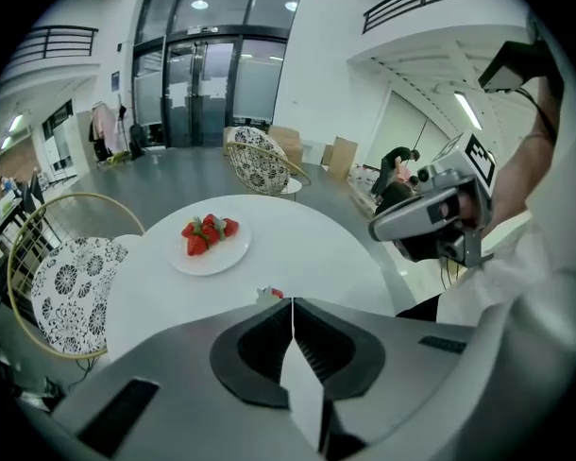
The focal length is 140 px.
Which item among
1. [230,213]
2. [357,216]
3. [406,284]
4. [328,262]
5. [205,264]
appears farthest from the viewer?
[357,216]

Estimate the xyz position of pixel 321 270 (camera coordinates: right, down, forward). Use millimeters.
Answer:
(59, 71, 244)

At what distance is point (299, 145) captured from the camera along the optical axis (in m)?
2.175

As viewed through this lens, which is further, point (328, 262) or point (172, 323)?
point (328, 262)

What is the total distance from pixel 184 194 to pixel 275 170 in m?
1.619

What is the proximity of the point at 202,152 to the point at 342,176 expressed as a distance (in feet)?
11.041

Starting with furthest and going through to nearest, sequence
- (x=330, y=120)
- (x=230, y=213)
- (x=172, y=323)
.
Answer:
(x=330, y=120) → (x=230, y=213) → (x=172, y=323)

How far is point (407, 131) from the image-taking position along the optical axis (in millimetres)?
2760

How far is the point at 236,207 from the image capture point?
328 mm

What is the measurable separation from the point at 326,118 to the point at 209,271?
3503 mm

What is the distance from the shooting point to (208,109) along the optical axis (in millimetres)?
2293

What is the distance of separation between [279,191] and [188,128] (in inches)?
138.70

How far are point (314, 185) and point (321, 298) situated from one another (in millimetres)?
2241

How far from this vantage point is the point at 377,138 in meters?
2.915

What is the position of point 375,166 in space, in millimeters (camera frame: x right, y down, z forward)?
(2455, -1804, 3457)

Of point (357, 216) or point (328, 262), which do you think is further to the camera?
point (357, 216)

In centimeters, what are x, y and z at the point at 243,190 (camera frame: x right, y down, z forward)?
(-62.2, -55.8, 189.2)

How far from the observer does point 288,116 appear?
2.455 metres

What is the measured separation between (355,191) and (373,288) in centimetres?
288.9

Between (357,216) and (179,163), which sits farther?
(179,163)

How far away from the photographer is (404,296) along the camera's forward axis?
1084 mm

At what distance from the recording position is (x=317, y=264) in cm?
25.1

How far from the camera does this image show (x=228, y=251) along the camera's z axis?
228 mm
